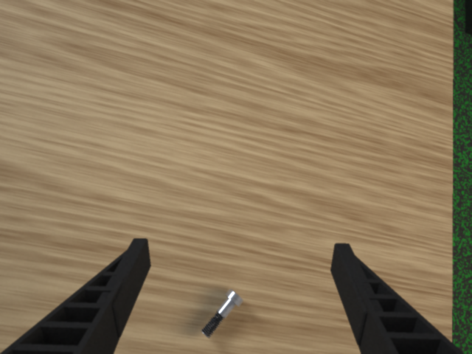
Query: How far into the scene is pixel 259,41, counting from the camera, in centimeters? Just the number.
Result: 27.4
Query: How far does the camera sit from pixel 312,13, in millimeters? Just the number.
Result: 292
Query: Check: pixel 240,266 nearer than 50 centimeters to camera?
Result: Yes.
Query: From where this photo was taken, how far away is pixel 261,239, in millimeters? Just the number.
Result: 237
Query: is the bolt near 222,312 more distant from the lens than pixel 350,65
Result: No.
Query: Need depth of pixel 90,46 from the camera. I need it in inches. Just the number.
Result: 9.5
